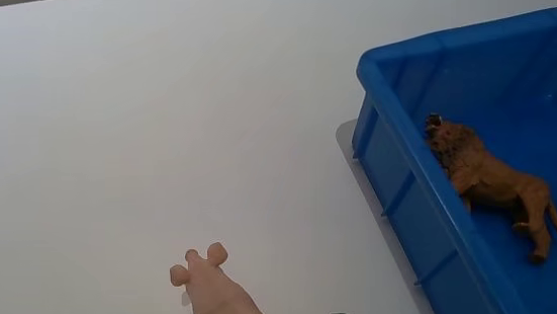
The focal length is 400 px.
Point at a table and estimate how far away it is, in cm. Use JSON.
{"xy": [63, 165], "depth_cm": 23.5}
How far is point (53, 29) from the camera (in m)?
0.274
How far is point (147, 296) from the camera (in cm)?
21.4
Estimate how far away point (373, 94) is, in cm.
20.7
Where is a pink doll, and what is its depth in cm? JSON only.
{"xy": [227, 308], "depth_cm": 19.0}
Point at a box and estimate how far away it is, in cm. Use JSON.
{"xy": [393, 169], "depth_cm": 21.8}
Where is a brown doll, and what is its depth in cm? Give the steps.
Location: (493, 180)
Endpoints: (425, 125), (547, 228)
Span in the image = sqrt((547 - 425)**2 + (228 - 125)**2) = 160 px
Actual span ~ 9.2 cm
Distance = focal length * actual span / span in the image = 400 * 9.2 / 160 = 23.0 cm
